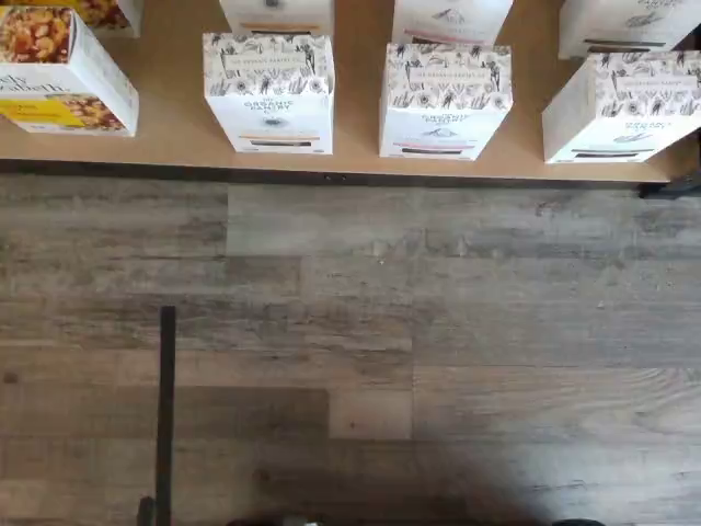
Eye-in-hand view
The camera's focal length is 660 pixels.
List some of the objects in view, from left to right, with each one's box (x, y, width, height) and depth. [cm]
- white patterned box: [0, 7, 139, 130], 64.3 cm
- white patterned box: [204, 34, 131, 121], 63.6 cm
- white patterned box: [380, 44, 133, 117], 64.0 cm
- white patterned box: [543, 52, 158, 111], 63.9 cm
- white patterned box: [560, 0, 141, 59], 75.4 cm

